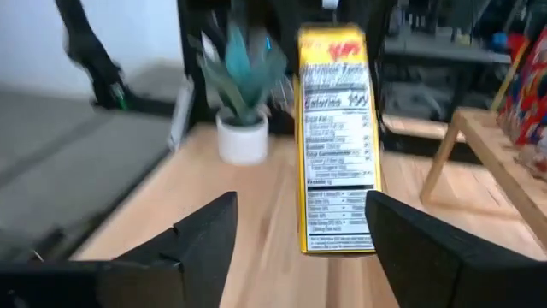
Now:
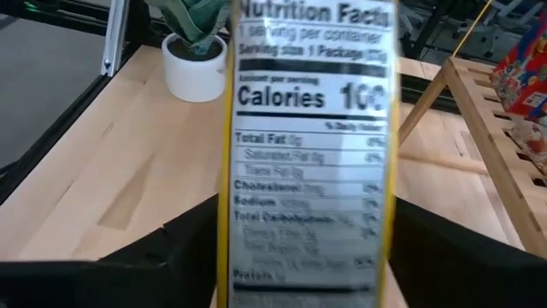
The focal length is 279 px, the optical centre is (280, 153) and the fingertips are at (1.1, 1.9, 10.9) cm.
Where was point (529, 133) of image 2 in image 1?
[534, 155]
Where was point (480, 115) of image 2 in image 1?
[489, 148]
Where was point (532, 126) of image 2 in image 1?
[535, 149]
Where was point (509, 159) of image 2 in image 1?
[520, 179]
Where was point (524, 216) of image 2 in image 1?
[540, 221]
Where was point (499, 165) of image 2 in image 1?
[512, 185]
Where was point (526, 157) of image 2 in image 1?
[539, 177]
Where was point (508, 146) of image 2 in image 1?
[518, 169]
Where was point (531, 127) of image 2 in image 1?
[534, 150]
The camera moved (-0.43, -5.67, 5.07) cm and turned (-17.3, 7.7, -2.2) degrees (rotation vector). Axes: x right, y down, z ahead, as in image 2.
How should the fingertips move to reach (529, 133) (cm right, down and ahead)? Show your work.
In image 1: (534, 155)
Lens distortion: small
With the camera's turn undone = (534, 155) rotated by (17.3, -7.7, 2.2) degrees = (481, 81)
Shift in y = 81 - 133 = -52 px
Pixels from centre = 81 - 153 = -72 px
Depth = (focal length · move down - pixels from centre · move ahead) / shift = (279 · (-5.67) - (-72) · 5.07) / (-52) = (-1581.93 - (-365.04)) / (-52) = -1216.89 / (-52) = 23.4 cm
Right of the camera ≈ 21.2 cm
Down from the camera ≈ -1.7 cm
From the fingertips = (right, down, depth) - fingertips = (21.2, -1.7, 23.4) - (1.1, 1.9, 10.9) = (20.1, -3.6, 12.5) cm
Between the fingers? no
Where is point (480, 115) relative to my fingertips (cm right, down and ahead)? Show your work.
In image 1: (489, 148)
Lens distortion: small
With the camera's turn undone = (489, 148) rotated by (17.3, -7.7, 2.2) degrees = (445, 72)
Shift in y = 72 - 115 = -43 px
Pixels from centre = 72 - 153 = -81 px
Depth = (focal length · move down - pixels from centre · move ahead) / shift = (279 · (-5.67) - (-81) · 5.07) / (-43) = (-1581.93 - (-410.67)) / (-43) = -1171.26 / (-43) = 27.2 cm
Right of the camera ≈ 19.8 cm
Down from the camera ≈ -3.8 cm
From the fingertips = (right, down, depth) - fingertips = (19.8, -3.8, 27.2) - (1.1, 1.9, 10.9) = (18.7, -5.7, 16.3) cm
Between the fingers? no
